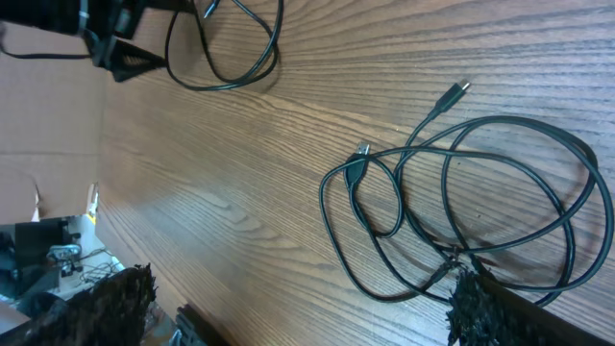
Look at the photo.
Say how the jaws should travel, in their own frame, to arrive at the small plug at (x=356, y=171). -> It's 49 mm to the right, 58 mm down and 211 mm forward in the gripper's frame.
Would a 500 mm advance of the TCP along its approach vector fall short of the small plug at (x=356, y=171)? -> no
